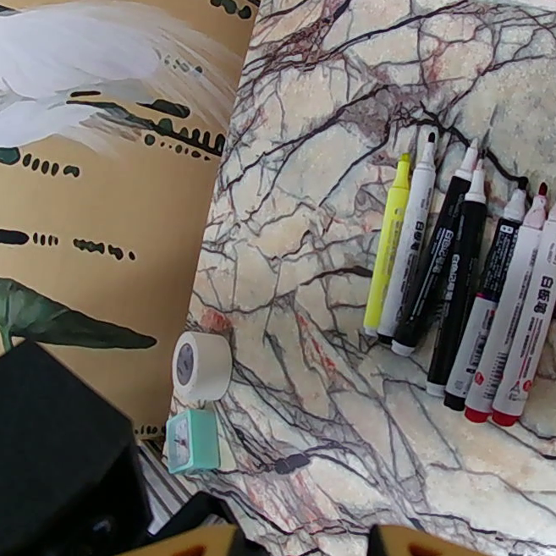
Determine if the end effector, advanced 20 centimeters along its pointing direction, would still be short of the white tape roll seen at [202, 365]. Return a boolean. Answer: True
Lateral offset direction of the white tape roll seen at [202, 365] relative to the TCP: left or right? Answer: Left
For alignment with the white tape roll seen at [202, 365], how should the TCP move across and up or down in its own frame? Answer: Left by 10.2 centimeters / down by 27.1 centimeters
